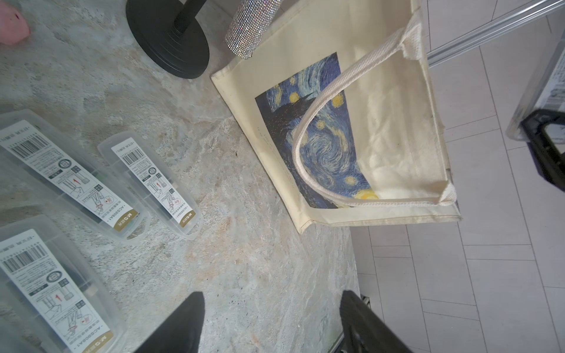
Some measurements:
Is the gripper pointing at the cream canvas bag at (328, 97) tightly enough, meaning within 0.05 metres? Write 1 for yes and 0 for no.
0
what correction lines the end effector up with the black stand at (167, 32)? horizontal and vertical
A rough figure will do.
0.15 metres left / 0.14 metres up
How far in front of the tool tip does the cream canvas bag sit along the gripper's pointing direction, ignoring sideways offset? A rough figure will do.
0.17 metres
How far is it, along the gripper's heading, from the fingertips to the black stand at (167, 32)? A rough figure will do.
0.27 metres
